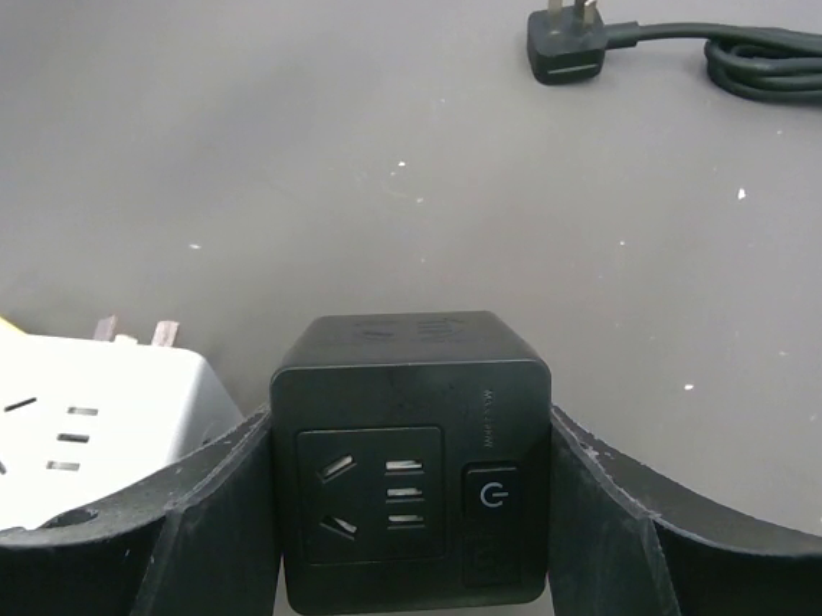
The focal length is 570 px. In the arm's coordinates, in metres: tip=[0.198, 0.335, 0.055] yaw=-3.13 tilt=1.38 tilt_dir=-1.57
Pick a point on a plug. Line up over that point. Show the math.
Plug: at (567, 36)
Where the gripper would land: (417, 412)
Offset right in the image ≈ 0.070 m
Offset up in the image ≈ 0.200 m
Image right, in the arm's axes = (cos(yaw), sin(yaw)) = (cos(-3.13), sin(-3.13)) = (-1.000, -0.012)
Image up, in the arm's axes = (-sin(yaw), cos(yaw)) = (0.012, -1.000)
Move = offset right × image right + offset up × image up = 0.070 × (-1.000, -0.012) + 0.200 × (0.012, -1.000) = (-0.068, -0.201) m
Goal = tip + move = (0.198, 0.335) + (-0.068, -0.201) = (0.130, 0.134) m
Distance to move = √((-0.068)² + (-0.201)²) = 0.212 m
Lined up to begin with (within 0.02 m)? 0.212 ≥ 0.02, so no
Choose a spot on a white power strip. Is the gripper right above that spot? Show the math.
White power strip: at (75, 418)
Where the gripper would land: (417, 412)
Offset right in the image ≈ -0.079 m
Offset up in the image ≈ -0.009 m
Image right, in the arm's axes = (cos(yaw), sin(yaw)) = (cos(-3.13), sin(-3.13)) = (-1.000, -0.012)
Image up, in the arm's axes = (-sin(yaw), cos(yaw)) = (0.012, -1.000)
Move = offset right × image right + offset up × image up = -0.079 × (-1.000, -0.012) + (-0.009) × (0.012, -1.000) = (0.079, 0.010) m
Goal = tip + move = (0.198, 0.335) + (0.079, 0.010) = (0.277, 0.345) m
Distance to move = √(0.079² + 0.010²) = 0.080 m
Lined up (within 0.02 m)? 0.080 ≥ 0.02, so no
